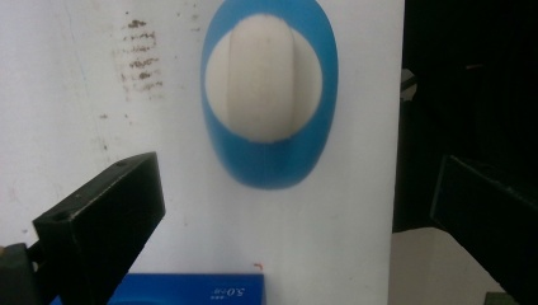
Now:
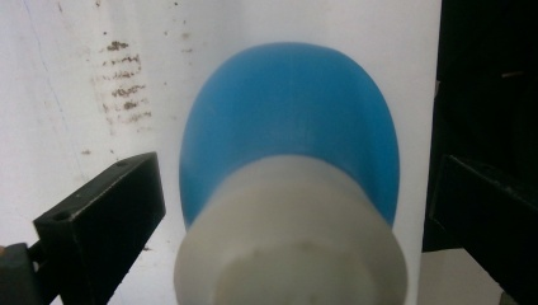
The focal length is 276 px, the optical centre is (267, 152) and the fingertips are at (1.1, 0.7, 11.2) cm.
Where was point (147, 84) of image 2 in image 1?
[160, 57]
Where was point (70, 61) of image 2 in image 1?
[95, 36]
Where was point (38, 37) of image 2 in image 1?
[70, 15]
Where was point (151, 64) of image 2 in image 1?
[165, 40]
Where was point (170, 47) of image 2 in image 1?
[182, 26]
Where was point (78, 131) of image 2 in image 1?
[97, 97]
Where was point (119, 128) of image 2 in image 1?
[134, 96]
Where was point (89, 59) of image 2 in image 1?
[112, 34]
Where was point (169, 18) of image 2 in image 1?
[182, 2]
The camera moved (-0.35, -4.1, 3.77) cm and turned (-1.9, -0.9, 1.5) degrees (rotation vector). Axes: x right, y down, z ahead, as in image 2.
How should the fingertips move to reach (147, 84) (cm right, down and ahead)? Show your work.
Match in image 1: (160, 57)
Lens distortion: small
Without the rotation = (160, 57) rotated by (1.9, 0.9, -1.5) degrees = (161, 50)
Shift in y = 50 − 84 = -34 px
Pixels from centre = 50 − 152 = -102 px
Depth = (focal length × move down − pixels from centre × move ahead) ÷ shift = (276 × (-4.1) − (-102) × 3.77) ÷ (-34) = (-1131.6 − (-384.54)) ÷ (-34) = -747.06 ÷ (-34) = 22.0 cm
Right of the camera = (x − centre x) × depth ÷ focal length = (147 − 267) × 22.0 ÷ 276 = -9.6 cm
Down from the camera = (y − centre y) × depth ÷ focal length = (84 − 152) × 22.0 ÷ 276 = -5.4 cm
Offset = (right, down, depth) − fingertips = (-9.6, -5.4, 22.0) − (1.1, 0.7, 11.2) = (-10.7, -6.1, 10.8) cm
Between the fingers? no
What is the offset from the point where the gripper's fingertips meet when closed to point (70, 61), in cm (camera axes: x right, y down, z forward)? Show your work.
Match in image 1: (95, 36)
Lens distortion: small
Without the rotation = (95, 36) rotated by (1.9, 0.9, -1.5) degrees = (95, 31)
Shift in y = 31 − 61 = -30 px
Pixels from centre = 31 − 152 = -121 px
Depth = (focal length × move down − pixels from centre × move ahead) ÷ shift = (276 × (-4.1) − (-121) × 3.77) ÷ (-30) = (-1131.6 − (-456.17)) ÷ (-30) = -675.43 ÷ (-30) = 22.5 cm
Right of the camera ≈ -16.3 cm
Down from the camera ≈ -7.5 cm
Offset = (right, down, depth) − fingertips = (-16.3, -7.5, 22.5) − (1.1, 0.7, 11.2) = (-17.4, -8.2, 11.3) cm
Between the fingers? no
